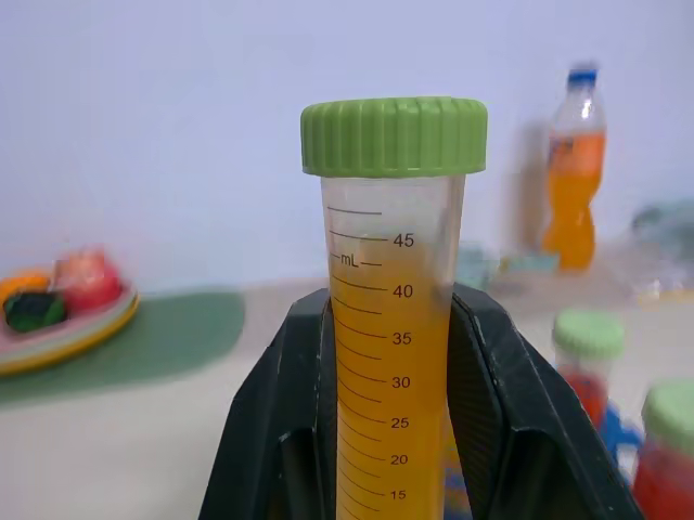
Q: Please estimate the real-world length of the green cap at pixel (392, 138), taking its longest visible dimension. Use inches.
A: 1.3 inches.
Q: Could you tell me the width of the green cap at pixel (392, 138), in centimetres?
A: 1.2 centimetres.
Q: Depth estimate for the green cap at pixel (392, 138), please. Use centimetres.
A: 6.9 centimetres.
